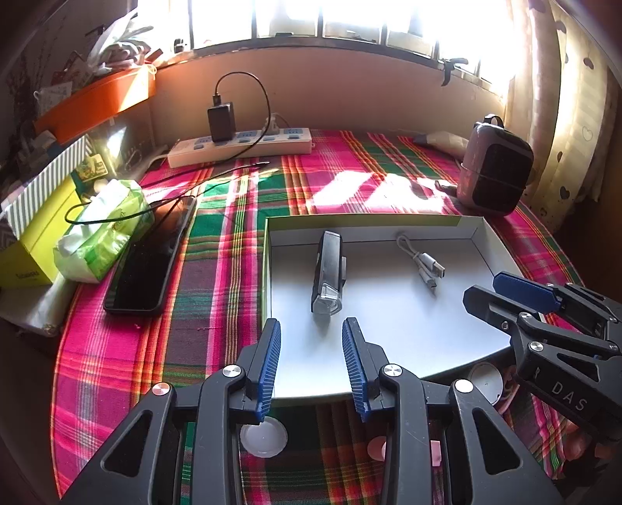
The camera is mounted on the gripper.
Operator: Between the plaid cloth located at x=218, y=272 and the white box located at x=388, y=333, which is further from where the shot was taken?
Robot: the plaid cloth
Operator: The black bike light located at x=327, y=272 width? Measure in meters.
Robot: approx. 0.023 meters
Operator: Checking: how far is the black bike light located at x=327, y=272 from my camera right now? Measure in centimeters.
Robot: approx. 17.5 centimeters
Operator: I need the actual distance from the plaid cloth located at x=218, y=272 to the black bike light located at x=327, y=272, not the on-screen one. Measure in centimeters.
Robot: approx. 10.2 centimeters
